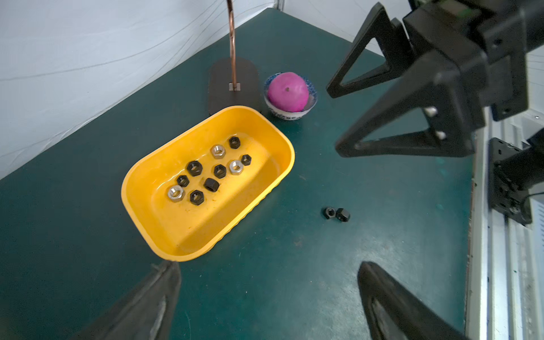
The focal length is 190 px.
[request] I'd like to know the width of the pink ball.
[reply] Approx. 8.1cm.
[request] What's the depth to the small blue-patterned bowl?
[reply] Approx. 38.1cm.
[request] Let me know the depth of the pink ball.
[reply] Approx. 36.1cm.
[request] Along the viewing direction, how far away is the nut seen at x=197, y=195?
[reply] Approx. 32.6cm.
